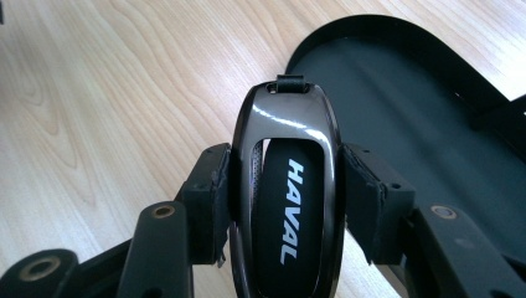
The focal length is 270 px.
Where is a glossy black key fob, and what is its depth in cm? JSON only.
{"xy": [285, 186], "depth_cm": 8.3}
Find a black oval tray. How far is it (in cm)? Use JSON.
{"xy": [402, 98], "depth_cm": 24.5}
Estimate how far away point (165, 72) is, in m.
0.26
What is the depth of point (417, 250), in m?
0.06
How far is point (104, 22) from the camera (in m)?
0.28
